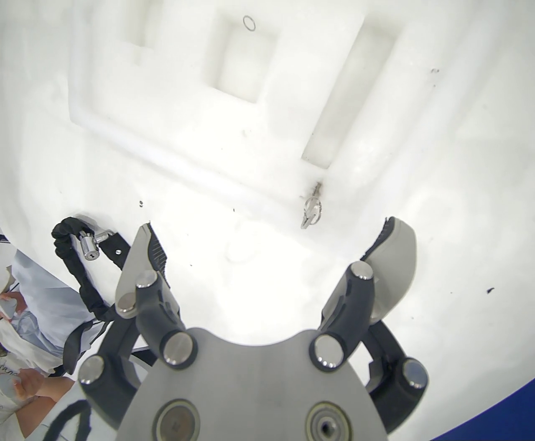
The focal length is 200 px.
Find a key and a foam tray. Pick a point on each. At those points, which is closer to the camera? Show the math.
Key: pixel (312, 207), depth ≈ 16.1 cm
Foam tray: pixel (292, 83), depth ≈ 13.9 cm
Comparison: 13.9 < 16.1
Closer to the camera: foam tray
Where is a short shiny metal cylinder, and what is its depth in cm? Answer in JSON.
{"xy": [88, 246], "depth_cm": 27.8}
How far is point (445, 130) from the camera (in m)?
0.142
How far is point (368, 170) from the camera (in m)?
0.139
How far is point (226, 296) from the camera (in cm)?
28.1
